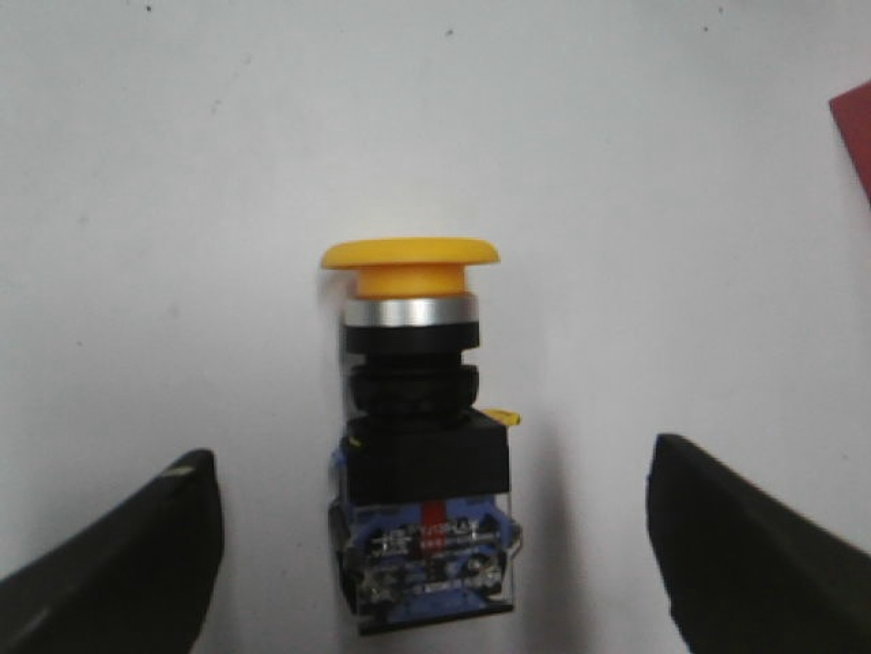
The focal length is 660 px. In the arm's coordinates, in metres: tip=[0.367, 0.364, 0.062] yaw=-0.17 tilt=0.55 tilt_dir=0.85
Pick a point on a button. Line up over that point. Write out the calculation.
Button: at (419, 451)
Spot straight below the gripper: (436, 489)
Offset right in the image: about -0.003 m
Offset up in the image: about 0.008 m
Image right, in the arm's axes = (cos(yaw), sin(yaw)) = (cos(-0.17), sin(-0.17)) = (0.986, -0.169)
Image up, in the arm's axes = (-sin(yaw), cos(yaw)) = (0.169, 0.986)
Move = offset right * image right + offset up * image up = -0.003 * (0.986, -0.169) + 0.008 * (0.169, 0.986) = (-0.002, 0.008) m
New position = tip + move = (0.367, 0.364) + (-0.002, 0.008) = (0.365, 0.372) m
Length of the move = sqrt((-0.002)^2 + 0.008^2) = 0.008 m
Lined up before moving (within 0.02 m)? 0.008 < 0.02, so yes
